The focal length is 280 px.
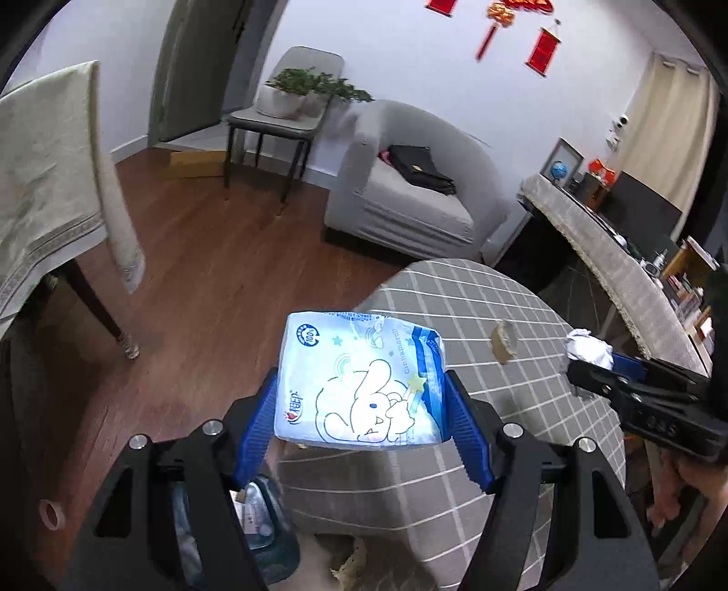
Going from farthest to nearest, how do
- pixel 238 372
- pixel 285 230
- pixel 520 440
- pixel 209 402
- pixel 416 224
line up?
1. pixel 285 230
2. pixel 416 224
3. pixel 238 372
4. pixel 209 402
5. pixel 520 440

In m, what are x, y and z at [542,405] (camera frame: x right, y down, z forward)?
(0.216, 0.125, 0.266)

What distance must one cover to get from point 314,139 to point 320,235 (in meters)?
0.66

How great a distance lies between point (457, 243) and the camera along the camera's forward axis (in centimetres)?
112.7

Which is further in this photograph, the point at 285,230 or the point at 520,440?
the point at 285,230

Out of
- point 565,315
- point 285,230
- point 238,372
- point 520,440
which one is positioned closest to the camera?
point 520,440

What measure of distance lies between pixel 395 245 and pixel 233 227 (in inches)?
27.80

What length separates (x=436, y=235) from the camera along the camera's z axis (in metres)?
1.11

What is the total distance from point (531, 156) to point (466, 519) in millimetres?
1840

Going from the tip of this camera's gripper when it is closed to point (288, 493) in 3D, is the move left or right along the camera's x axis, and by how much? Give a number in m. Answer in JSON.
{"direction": "left", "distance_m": 0.088}

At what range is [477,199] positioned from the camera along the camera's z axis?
109.0cm

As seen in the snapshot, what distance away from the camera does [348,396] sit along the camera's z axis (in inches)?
4.19

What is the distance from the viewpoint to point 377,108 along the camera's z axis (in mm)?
1010

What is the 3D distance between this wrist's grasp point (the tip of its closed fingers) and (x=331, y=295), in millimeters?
901

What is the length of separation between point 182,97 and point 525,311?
2532 millimetres

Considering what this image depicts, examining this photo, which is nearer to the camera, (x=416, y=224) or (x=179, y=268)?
(x=179, y=268)

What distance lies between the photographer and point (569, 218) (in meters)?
1.06

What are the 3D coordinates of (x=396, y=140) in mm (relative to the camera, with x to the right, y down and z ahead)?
(180, -821, 1249)

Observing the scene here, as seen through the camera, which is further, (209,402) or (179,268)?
(179,268)

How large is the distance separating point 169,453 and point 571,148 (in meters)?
2.04

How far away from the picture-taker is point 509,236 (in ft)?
4.84

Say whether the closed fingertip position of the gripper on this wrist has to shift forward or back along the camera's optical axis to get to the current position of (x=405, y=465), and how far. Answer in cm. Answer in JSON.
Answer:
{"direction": "forward", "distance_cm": 4.6}

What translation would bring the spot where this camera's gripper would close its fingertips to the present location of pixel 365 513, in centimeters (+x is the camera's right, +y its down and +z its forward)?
(0.3, 12.0, 3.0)

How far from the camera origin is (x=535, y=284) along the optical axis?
1604 millimetres

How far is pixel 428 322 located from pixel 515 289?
0.814ft

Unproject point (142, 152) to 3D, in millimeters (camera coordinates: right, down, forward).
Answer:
(-1582, -1071, 1330)

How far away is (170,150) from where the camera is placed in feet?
4.76
